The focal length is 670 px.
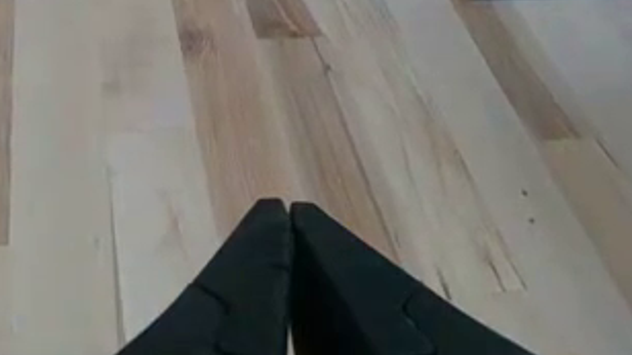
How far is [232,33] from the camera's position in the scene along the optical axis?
1.179 ft

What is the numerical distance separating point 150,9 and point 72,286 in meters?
0.169

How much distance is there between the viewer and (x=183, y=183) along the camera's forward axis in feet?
0.970

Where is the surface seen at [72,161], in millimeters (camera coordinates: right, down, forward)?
(-109, -7, 288)

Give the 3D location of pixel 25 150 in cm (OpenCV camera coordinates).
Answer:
(-13.0, -1.1, 28.5)

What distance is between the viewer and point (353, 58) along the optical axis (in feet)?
1.208

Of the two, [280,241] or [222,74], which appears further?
[222,74]

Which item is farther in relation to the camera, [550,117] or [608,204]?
[550,117]

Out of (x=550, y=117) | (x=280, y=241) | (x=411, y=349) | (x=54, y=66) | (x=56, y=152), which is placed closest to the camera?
(x=411, y=349)

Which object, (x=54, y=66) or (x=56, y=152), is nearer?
(x=56, y=152)

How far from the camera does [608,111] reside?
387mm

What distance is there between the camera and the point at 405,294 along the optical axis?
7.5 centimetres

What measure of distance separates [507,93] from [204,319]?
338 mm

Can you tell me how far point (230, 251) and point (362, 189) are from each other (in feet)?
0.772

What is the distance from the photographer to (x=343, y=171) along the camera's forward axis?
321mm

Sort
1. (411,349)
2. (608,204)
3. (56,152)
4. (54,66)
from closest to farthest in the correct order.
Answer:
(411,349), (56,152), (54,66), (608,204)

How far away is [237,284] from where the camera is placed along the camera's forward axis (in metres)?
0.075

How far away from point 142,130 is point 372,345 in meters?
0.260

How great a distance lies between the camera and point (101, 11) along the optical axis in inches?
13.64

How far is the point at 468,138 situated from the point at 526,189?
3.7 cm

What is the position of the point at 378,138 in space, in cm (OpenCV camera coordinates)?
(3.0, -2.0, 33.8)

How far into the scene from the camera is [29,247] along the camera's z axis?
0.852 feet

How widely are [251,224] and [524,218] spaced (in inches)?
10.12
